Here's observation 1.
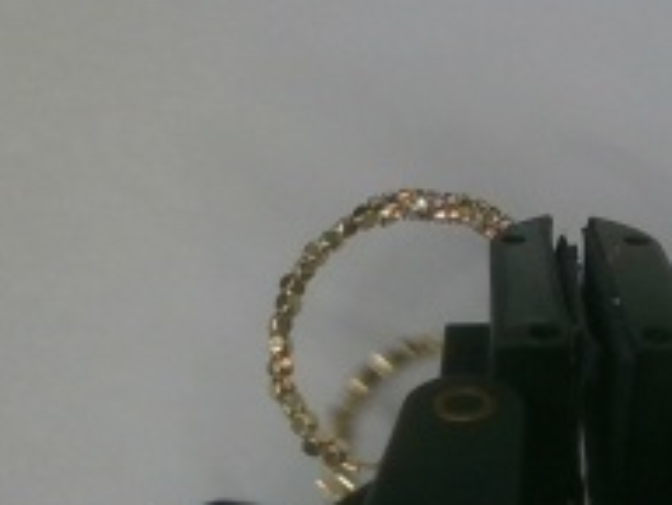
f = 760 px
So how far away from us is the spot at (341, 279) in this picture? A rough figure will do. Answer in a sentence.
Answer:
The distance between the lens and the spot at (341, 279) is 16 cm.
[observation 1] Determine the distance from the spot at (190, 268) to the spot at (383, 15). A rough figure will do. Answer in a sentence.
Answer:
distance from the spot at (190, 268) to the spot at (383, 15) is roughly 8 cm
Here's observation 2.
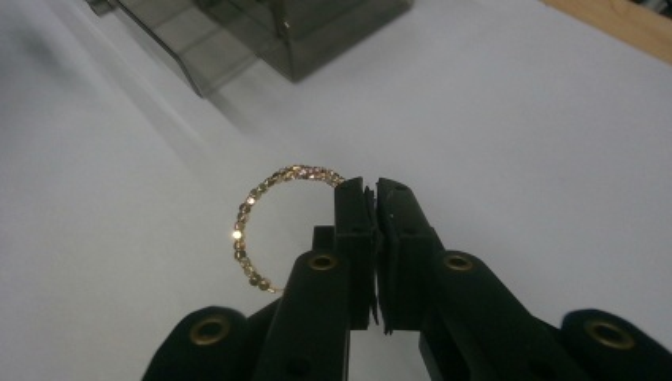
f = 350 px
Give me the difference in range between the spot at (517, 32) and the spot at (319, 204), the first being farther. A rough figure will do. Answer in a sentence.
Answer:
With the spot at (319, 204) set to zero depth, the spot at (517, 32) sits at 8 cm.
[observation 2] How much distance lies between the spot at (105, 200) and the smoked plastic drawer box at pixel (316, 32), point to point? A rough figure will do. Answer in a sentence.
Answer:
A string stretched from the spot at (105, 200) to the smoked plastic drawer box at pixel (316, 32) would measure 17 cm.
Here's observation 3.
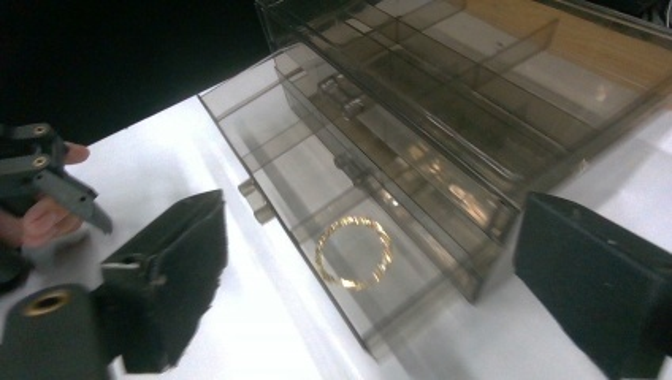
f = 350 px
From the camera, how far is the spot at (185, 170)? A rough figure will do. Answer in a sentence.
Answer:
The range from the camera to the spot at (185, 170) is 31 cm.
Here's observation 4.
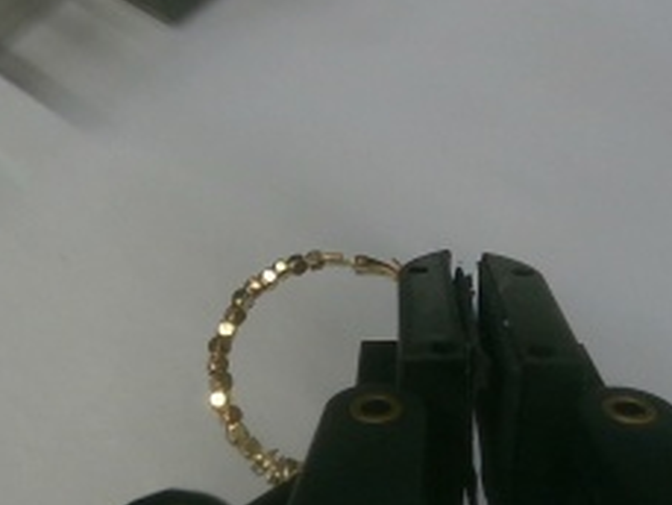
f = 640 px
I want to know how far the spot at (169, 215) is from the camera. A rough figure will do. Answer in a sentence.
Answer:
As far as I can tell, the spot at (169, 215) is 21 cm from the camera.
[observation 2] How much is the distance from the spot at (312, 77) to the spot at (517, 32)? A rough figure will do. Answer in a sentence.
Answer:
The direct distance between the spot at (312, 77) and the spot at (517, 32) works out to 18 cm.
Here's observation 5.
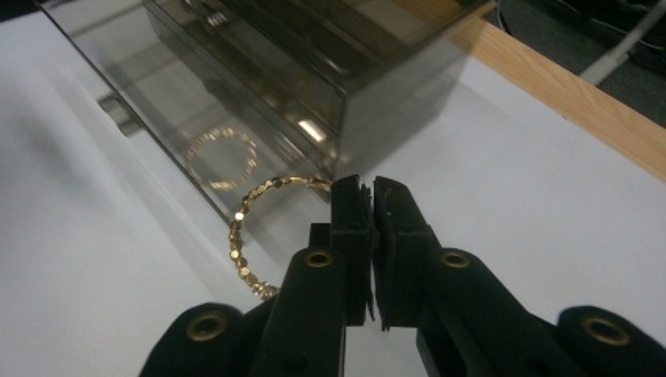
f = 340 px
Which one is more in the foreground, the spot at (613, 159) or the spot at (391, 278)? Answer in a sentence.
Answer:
Checking the spot at (613, 159) against the spot at (391, 278), the one with less depth is the spot at (391, 278).
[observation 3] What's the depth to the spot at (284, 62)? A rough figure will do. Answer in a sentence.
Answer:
The distance from the camera to the spot at (284, 62) comes out to 27 cm.
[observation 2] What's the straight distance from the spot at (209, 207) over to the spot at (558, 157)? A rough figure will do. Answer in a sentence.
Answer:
The direct distance between the spot at (209, 207) and the spot at (558, 157) works out to 22 cm.
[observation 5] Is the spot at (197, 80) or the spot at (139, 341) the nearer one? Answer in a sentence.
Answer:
In the comparison between the spot at (197, 80) and the spot at (139, 341), the closer to the camera is the spot at (139, 341).
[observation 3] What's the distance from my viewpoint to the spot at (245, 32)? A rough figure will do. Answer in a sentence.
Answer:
The spot at (245, 32) appears at a camera distance of 46 cm.
